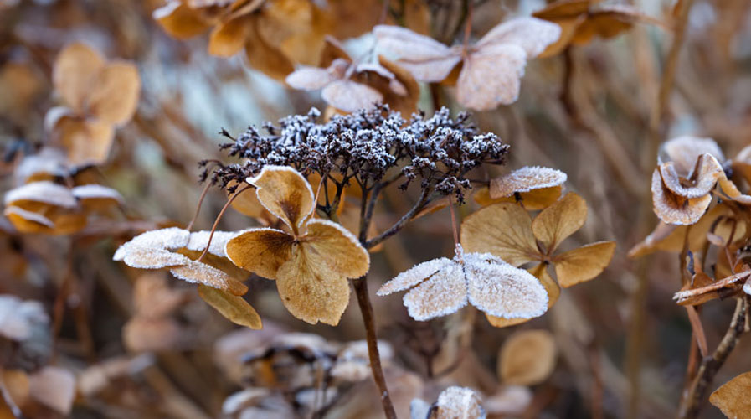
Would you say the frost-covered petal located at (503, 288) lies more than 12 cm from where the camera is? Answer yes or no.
yes

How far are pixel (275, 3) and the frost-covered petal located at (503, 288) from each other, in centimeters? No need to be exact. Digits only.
13

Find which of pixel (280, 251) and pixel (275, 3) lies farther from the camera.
pixel (275, 3)

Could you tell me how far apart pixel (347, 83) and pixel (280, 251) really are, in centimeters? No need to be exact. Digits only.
6

